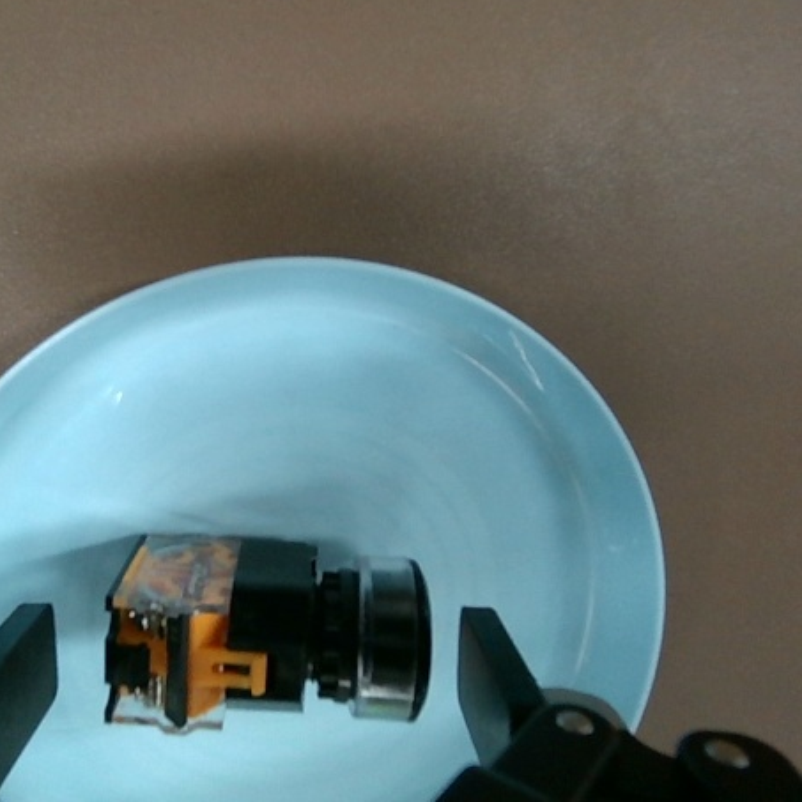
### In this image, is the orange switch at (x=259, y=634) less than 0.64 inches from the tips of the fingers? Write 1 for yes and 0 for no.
0

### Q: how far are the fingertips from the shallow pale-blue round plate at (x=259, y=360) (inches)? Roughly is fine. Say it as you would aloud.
Three inches

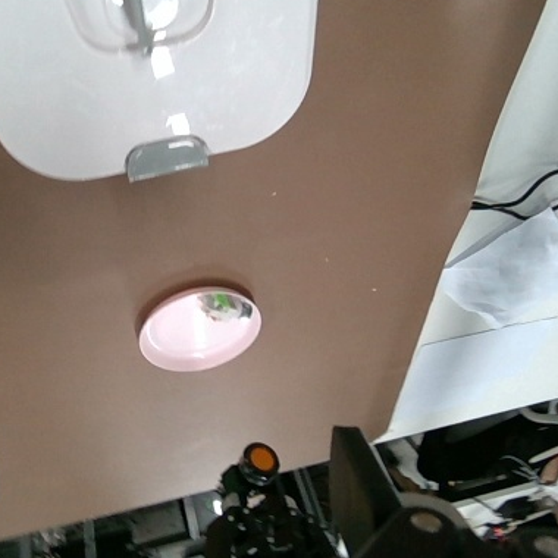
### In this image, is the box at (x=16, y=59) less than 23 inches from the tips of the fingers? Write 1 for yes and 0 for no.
1

